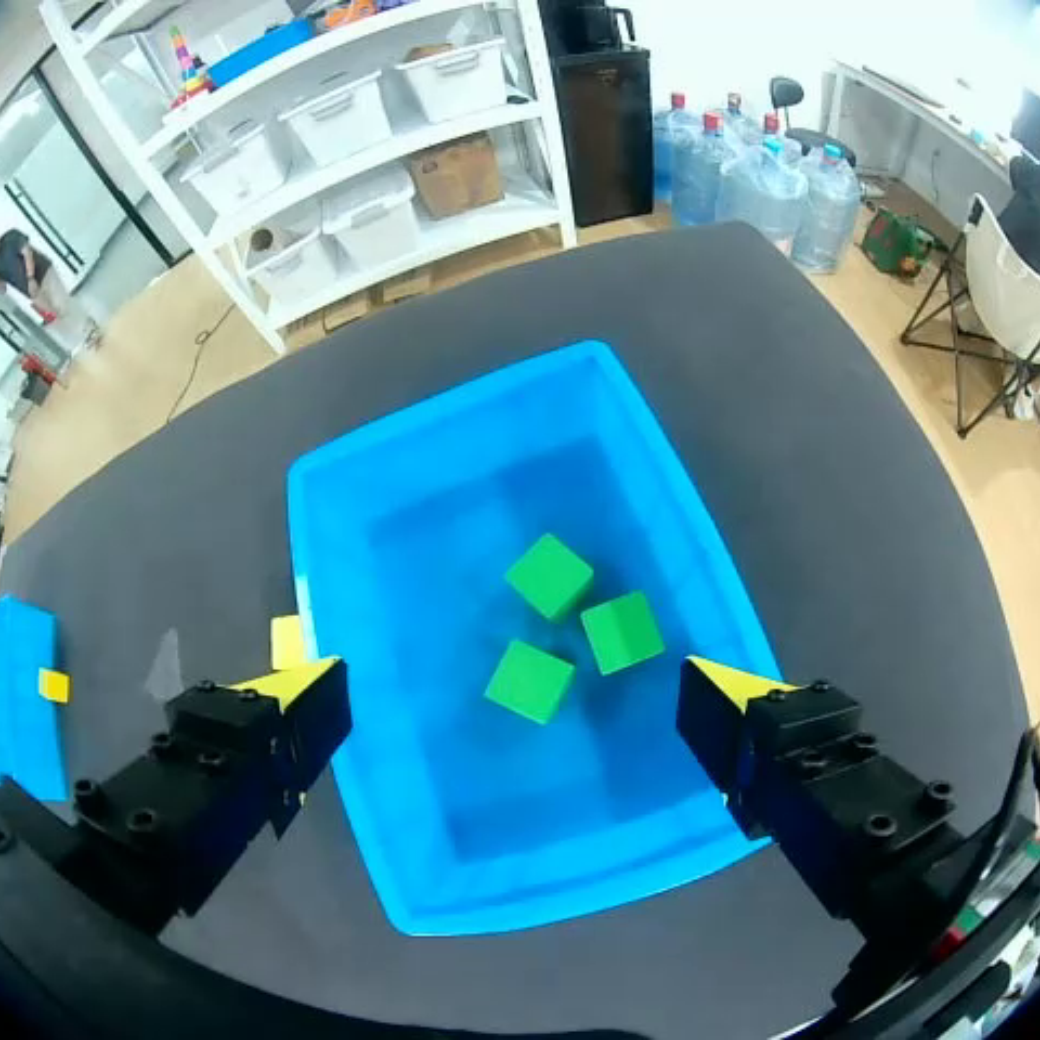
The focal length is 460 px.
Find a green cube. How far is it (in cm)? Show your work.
Position in the image: (625, 638)
Edge pixels: (589, 644), (654, 620)
Span in pixels = √((654 - 589)² + (644 - 620)²) = 69 px
Physical span ≈ 3.0 cm
Distance = focal length · physical span / span in pixels = 460 · 3.0 / 69 = 20.0 cm
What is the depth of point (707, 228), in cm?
33.4
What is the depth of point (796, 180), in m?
0.884
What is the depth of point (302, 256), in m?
1.136
